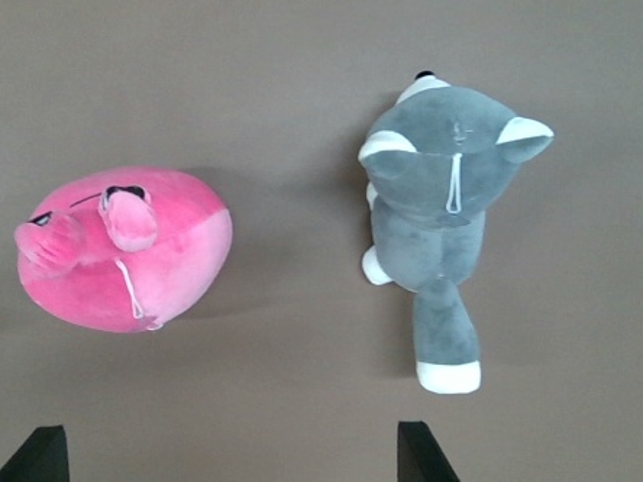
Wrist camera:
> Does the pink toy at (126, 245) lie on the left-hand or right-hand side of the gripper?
left
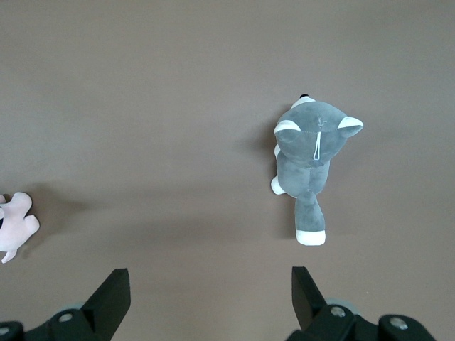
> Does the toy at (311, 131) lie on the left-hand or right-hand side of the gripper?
right
